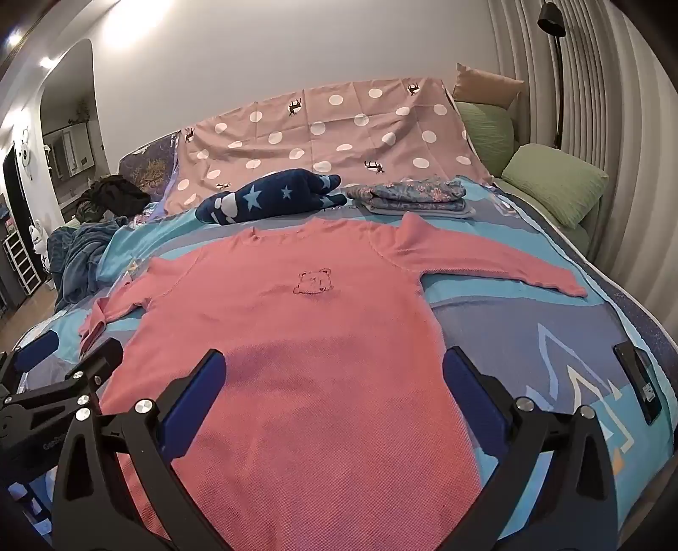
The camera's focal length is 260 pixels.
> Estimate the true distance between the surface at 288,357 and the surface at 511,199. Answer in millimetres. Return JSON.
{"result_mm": 825}
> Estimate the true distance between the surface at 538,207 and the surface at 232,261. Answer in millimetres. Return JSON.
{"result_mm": 1000}
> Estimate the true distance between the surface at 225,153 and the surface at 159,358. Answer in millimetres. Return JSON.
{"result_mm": 1142}
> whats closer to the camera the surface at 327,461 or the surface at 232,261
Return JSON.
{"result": "surface at 327,461"}
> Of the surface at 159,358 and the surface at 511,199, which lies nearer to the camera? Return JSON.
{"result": "surface at 159,358"}
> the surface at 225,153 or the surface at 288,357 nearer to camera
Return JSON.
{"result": "surface at 288,357"}
